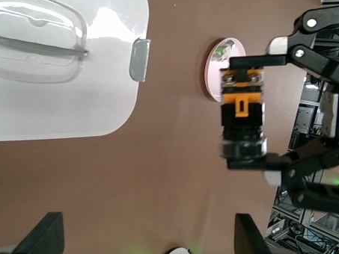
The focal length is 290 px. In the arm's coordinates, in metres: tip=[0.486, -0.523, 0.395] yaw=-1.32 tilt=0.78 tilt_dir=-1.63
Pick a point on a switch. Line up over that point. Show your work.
Switch: pixel (242, 110)
Where the gripper would land: (13, 131)
Offset right in the picture ≈ 0.100 m
Offset up in the picture ≈ 0.049 m
Picture right, in the arm's axes = (cos(yaw), sin(yaw)) = (cos(-1.32), sin(-1.32)) = (0.248, -0.969)
Picture up, in the arm's axes = (-sin(yaw), cos(yaw)) = (0.969, 0.248)
Move = offset right × picture right + offset up × picture up = 0.100 × (0.248, -0.969) + 0.049 × (0.969, 0.248) = (0.072, -0.085) m
Target = tip + move = (0.486, -0.523) + (0.072, -0.085) = (0.558, -0.608) m
Distance to move = √(0.072² + (-0.085)²) = 0.111 m
Lined up before the move (within 0.02 m)? 0.111 ≥ 0.02, so no
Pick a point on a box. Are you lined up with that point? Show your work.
Box: pixel (22, 49)
Where the gripper would land: (13, 131)
Offset right in the picture ≈ 0.023 m
Offset up in the picture ≈ 0.090 m
Picture right, in the arm's axes = (cos(yaw), sin(yaw)) = (cos(-1.32), sin(-1.32)) = (0.248, -0.969)
Picture up, in the arm's axes = (-sin(yaw), cos(yaw)) = (0.969, 0.248)
Move = offset right × picture right + offset up × picture up = 0.023 × (0.248, -0.969) + 0.090 × (0.969, 0.248) = (0.093, 0.000) m
Target = tip + move = (0.486, -0.523) + (0.093, 0.000) = (0.579, -0.523) m
Distance to move = √(0.093² + 0.000²) = 0.093 m
Lined up (within 0.02 m)? 0.093 ≥ 0.02, so no
